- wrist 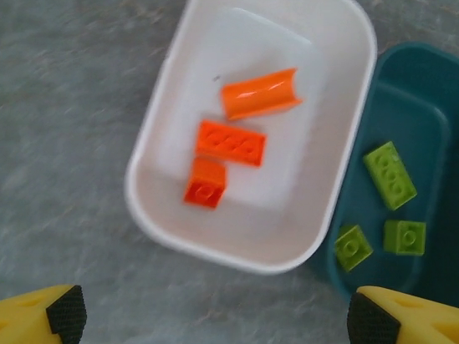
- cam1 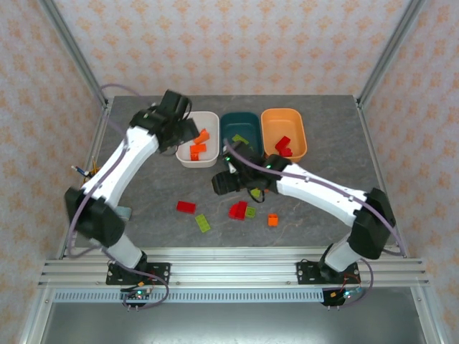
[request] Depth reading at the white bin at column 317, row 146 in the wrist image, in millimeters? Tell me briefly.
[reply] 312 millimetres.
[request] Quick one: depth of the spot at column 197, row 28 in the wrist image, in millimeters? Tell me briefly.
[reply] Roughly 295 millimetres from the viewpoint.
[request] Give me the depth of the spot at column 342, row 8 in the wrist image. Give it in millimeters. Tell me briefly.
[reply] 294 millimetres or so.
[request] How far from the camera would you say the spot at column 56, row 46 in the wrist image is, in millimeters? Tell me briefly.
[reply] Close to 283 millimetres.
